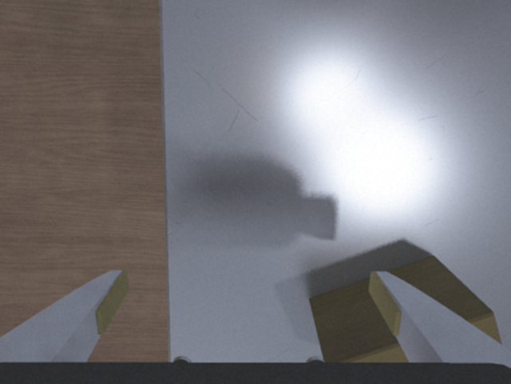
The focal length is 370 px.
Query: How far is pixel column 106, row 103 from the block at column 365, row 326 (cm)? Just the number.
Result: 106.2
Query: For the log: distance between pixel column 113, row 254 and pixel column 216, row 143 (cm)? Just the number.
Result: 111.9
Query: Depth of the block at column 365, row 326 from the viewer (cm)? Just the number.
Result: 17.6
